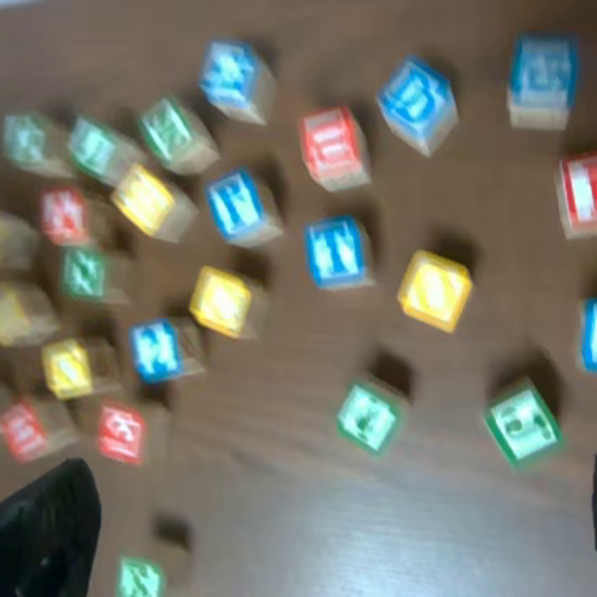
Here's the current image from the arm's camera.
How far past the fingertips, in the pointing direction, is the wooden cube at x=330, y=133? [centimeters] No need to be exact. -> 25
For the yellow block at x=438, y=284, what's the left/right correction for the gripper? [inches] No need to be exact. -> right: 2
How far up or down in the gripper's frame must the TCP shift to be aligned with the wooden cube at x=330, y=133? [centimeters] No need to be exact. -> up: 3
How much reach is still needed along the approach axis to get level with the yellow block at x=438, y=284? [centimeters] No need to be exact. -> 19
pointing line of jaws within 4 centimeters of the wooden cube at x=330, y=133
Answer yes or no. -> yes
